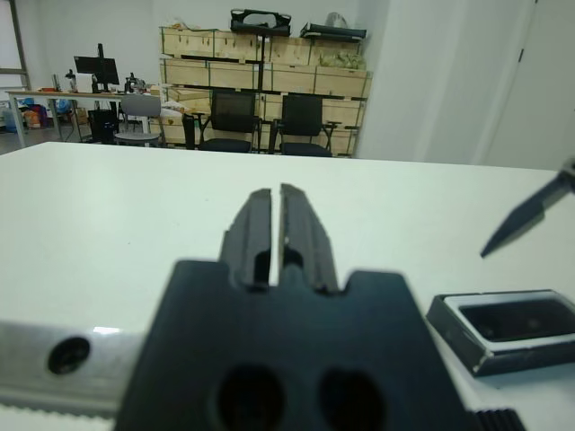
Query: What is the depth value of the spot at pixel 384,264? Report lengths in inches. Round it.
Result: 10
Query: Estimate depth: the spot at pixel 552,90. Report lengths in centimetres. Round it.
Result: 224
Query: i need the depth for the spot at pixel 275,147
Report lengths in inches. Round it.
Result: 113
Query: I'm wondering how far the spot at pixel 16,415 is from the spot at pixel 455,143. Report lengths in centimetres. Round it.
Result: 355
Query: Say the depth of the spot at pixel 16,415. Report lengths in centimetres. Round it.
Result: 13
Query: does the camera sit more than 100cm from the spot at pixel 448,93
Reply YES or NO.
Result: YES
